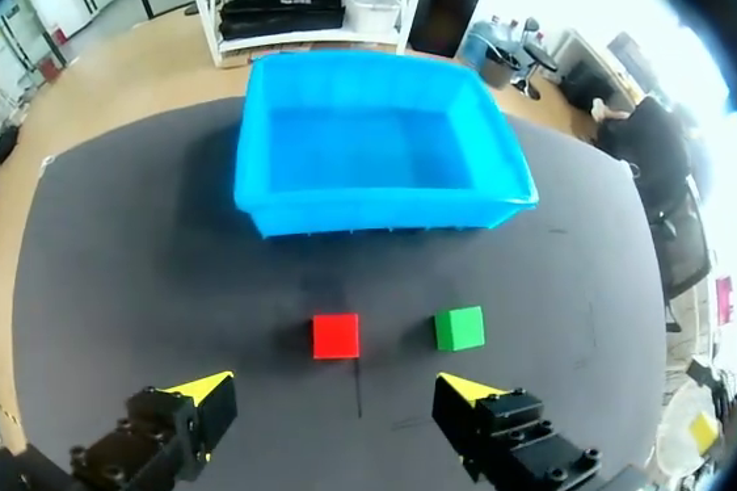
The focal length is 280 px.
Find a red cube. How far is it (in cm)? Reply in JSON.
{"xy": [335, 336], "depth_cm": 18.3}
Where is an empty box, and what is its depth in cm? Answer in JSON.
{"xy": [380, 146], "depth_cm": 24.8}
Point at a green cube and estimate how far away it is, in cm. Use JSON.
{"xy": [459, 330], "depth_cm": 18.5}
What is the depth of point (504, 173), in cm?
19.9
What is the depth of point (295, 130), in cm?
24.3
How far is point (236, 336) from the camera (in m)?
0.206
